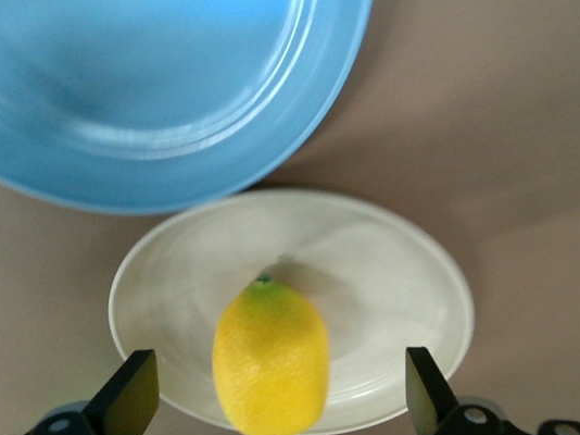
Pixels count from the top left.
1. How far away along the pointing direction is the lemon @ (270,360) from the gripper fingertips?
25 mm.
